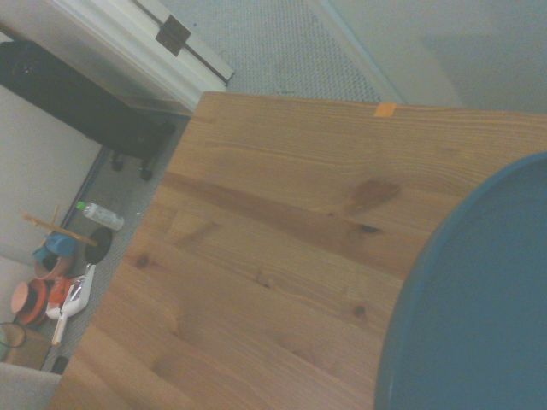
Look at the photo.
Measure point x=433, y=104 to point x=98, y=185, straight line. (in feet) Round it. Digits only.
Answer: 5
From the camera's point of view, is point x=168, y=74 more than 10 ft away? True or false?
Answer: false
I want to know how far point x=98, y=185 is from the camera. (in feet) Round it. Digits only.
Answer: 8
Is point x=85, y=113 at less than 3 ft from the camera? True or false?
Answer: false
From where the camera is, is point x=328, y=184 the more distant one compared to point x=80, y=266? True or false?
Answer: false
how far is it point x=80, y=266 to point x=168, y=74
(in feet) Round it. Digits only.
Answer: 3
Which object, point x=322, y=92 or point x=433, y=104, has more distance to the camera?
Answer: point x=322, y=92
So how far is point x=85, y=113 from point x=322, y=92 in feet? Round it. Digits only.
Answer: 3
